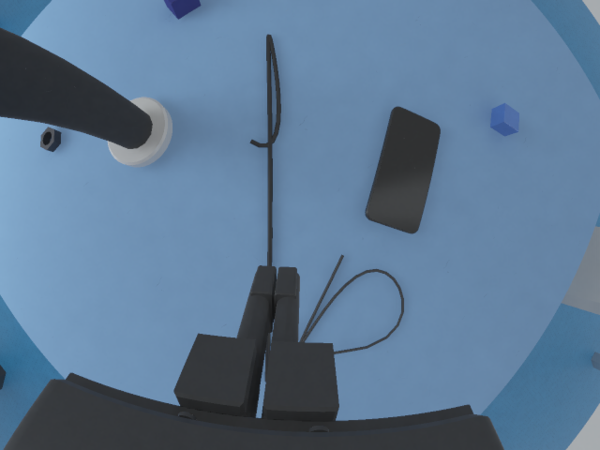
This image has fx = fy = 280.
### What's the planar correction from the current tool axis to the nut?
0.372 m left / 0.096 m up.

### How far ahead of the fingertips is the nut, measured along the gripper's pointing direction?
0.193 m.

### how much do we shift the wrist sideways to center the fingers on the phone
0.138 m right.

### Compute the distance along the gripper's forward axis from the finger tips to the phone.
0.219 m.

